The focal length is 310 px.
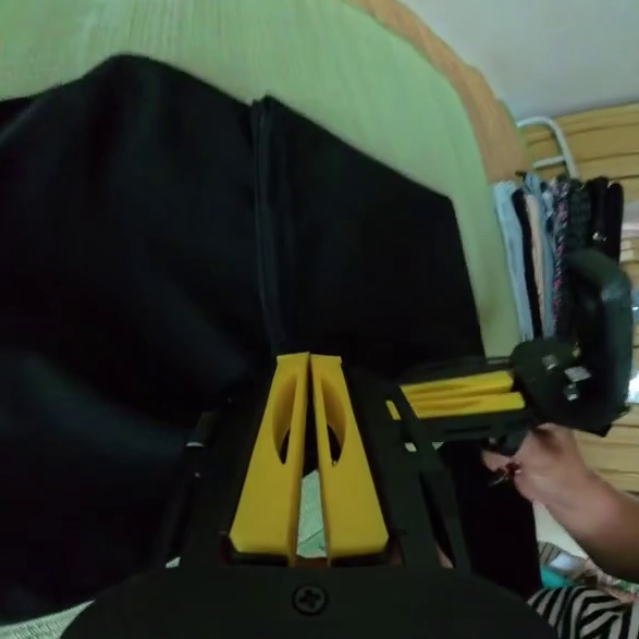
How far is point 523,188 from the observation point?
0.692 m

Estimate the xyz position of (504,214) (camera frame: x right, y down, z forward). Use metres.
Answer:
(0.484, -0.291, 0.716)

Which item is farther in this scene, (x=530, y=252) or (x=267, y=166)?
(x=530, y=252)

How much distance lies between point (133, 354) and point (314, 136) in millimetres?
253

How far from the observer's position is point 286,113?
250 mm

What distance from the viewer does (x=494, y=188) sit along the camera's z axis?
719 millimetres

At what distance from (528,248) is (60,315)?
91.4cm

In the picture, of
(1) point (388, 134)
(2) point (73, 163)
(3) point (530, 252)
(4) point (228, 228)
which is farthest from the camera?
(3) point (530, 252)

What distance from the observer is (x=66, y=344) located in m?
0.132

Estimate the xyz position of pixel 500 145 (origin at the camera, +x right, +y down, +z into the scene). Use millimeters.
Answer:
(628, -637, 900)

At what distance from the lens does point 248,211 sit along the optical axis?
22.0 centimetres

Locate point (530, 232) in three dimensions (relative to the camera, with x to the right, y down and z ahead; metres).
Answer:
(0.546, -0.246, 0.688)

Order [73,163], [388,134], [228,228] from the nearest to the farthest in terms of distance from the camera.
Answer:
[73,163], [228,228], [388,134]

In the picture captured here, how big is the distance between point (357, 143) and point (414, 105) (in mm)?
263

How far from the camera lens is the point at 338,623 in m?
0.036

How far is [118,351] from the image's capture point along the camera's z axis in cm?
15.3

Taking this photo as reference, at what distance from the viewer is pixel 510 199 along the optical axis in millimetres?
704

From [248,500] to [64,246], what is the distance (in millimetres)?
170

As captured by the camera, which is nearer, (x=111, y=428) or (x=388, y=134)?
(x=111, y=428)

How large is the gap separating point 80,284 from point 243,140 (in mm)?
156

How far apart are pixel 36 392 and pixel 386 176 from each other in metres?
0.393

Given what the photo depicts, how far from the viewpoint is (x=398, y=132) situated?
16.46 inches

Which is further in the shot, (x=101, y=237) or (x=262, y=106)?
(x=262, y=106)
